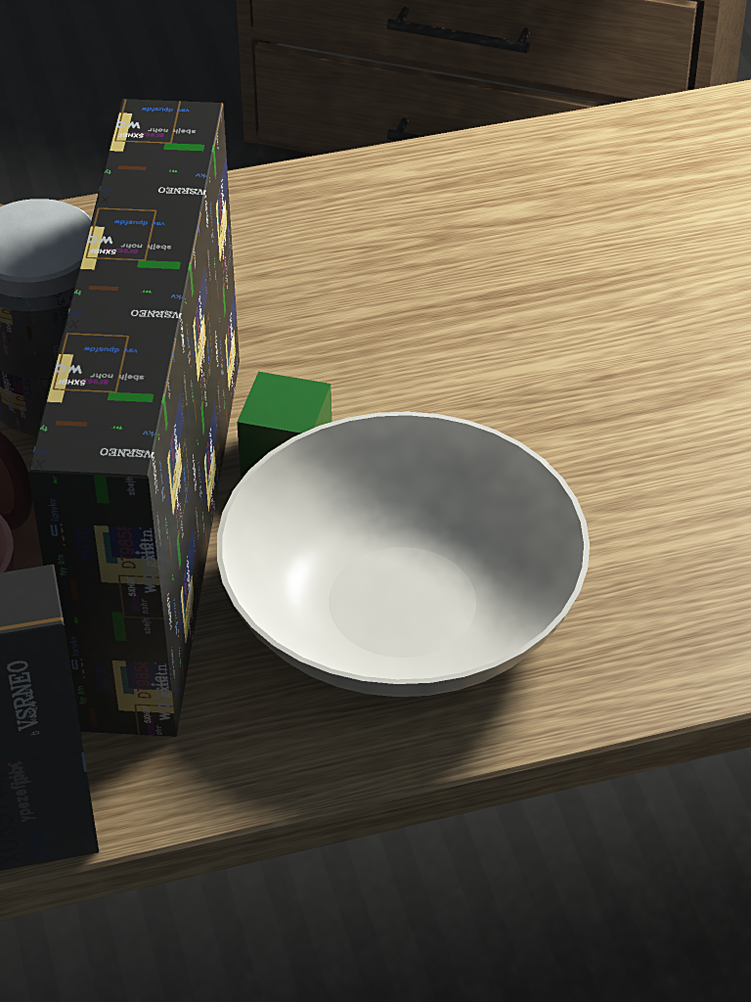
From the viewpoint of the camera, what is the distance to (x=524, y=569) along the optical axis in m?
1.24

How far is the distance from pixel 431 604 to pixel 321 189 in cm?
37.2

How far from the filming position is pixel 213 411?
4.135ft

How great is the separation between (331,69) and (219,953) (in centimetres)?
107.0

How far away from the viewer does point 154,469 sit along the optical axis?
1052mm

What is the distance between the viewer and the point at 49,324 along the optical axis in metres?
1.26

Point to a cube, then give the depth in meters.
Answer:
[279,414], 1.279 meters

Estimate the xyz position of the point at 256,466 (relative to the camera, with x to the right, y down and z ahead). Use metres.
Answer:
(-0.065, -0.019, 1.238)

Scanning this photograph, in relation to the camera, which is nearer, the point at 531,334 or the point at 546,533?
the point at 546,533

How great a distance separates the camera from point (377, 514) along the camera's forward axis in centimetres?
127.1

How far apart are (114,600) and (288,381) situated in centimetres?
24.2

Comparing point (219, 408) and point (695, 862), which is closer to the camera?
point (219, 408)

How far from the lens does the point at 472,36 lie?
239.4 centimetres

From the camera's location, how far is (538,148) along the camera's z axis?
1520mm

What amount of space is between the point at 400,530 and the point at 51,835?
0.911 ft

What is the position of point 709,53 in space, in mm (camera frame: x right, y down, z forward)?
(348, -466, 2374)

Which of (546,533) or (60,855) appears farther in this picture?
(546,533)

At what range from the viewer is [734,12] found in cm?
248.9
